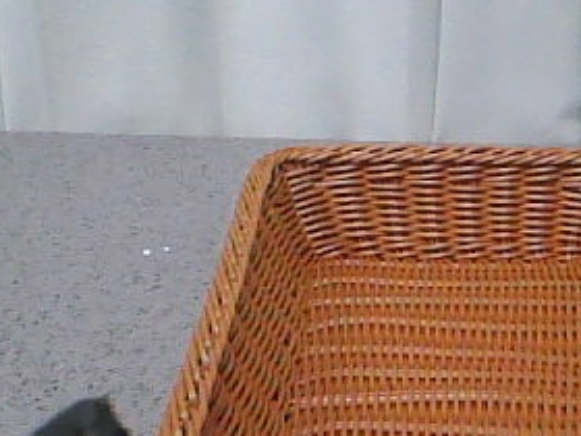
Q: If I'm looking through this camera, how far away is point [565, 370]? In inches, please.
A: About 19.2 in.
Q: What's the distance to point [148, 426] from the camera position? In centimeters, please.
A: Maybe 47.7 cm.
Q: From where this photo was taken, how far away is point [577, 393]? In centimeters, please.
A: Estimated at 47.1 cm.
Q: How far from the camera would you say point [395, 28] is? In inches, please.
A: Approximately 28.1 in.
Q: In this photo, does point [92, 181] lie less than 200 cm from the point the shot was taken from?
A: yes
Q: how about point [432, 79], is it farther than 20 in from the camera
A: yes
